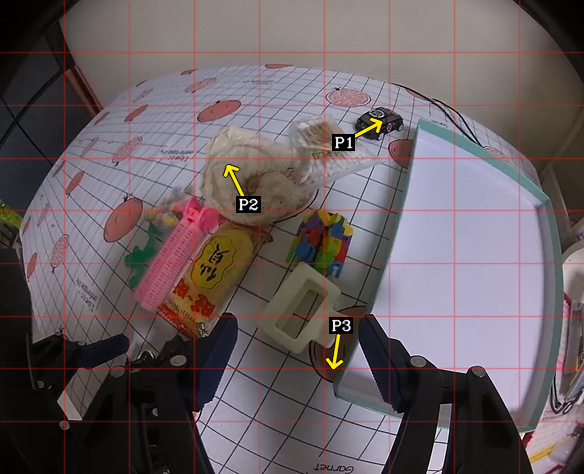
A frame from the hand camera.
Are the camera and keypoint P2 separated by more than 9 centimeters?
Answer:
yes
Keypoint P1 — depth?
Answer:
19.1 centimeters
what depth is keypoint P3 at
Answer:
13.3 centimeters
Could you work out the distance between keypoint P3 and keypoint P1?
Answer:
22.9 centimeters
